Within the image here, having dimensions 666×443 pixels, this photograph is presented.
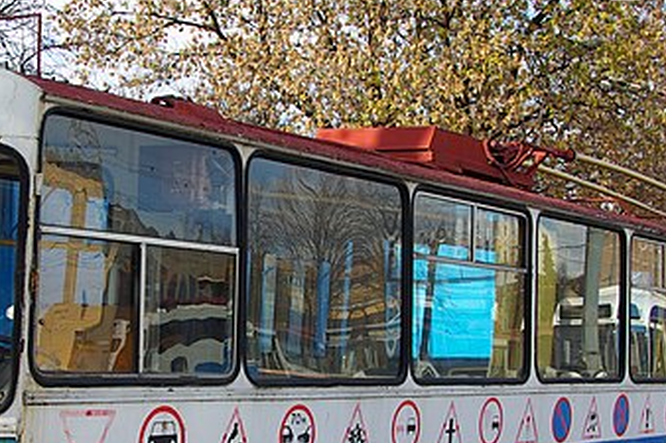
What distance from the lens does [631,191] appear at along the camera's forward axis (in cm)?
2411

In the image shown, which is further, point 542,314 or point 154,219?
point 542,314

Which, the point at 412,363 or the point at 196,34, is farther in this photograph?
the point at 196,34

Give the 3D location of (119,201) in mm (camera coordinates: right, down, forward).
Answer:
(-904, -84, 5688)

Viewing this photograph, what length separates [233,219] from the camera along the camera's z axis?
6.35 m

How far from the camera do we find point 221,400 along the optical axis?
6160 mm

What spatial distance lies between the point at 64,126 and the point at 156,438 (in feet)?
4.59

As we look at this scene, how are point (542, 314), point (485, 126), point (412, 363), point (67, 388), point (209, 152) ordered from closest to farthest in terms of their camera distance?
1. point (67, 388)
2. point (209, 152)
3. point (412, 363)
4. point (542, 314)
5. point (485, 126)

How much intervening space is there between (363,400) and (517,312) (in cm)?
189

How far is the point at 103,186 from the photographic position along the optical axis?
18.5 ft

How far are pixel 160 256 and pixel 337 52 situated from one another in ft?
53.4

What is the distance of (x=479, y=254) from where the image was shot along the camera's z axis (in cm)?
846

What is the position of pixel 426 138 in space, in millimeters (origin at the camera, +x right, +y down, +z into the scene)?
(584, -518, 8627)

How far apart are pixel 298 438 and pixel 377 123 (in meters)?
15.1

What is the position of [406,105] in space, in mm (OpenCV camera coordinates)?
(1129, -1790, 21181)

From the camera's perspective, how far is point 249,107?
75.3ft

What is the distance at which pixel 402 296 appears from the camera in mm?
7611

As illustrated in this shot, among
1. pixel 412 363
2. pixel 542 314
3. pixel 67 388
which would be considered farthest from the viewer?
pixel 542 314

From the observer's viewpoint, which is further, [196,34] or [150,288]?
[196,34]

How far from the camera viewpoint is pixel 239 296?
6334 millimetres

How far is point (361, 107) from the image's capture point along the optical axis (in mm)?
21633

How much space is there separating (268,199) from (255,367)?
831mm

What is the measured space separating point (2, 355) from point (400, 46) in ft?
59.2
